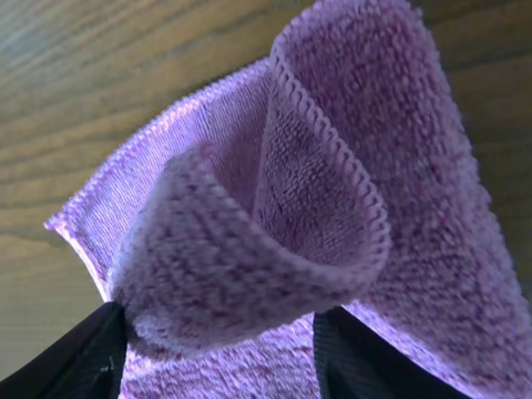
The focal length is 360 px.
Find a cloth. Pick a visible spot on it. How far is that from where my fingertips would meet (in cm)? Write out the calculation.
Where the fingertips would meet: pixel (214, 330), depth ≈ 9.5 cm
Cloth: pixel (288, 204), depth ≈ 10.0 cm
Ahead = object depth - fingertip depth = 10.0 - 9.5 = 0.5 cm
Right of the fingertips ≈ 2.1 cm
Down from the fingertips ≈ -3.3 cm
Distance = √(ahead² + right² + down²) = √(0.5² + 2.1² + (-3.3)²) = 3.9 cm
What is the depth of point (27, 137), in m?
0.184
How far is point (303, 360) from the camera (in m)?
0.126
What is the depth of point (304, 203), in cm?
9.7
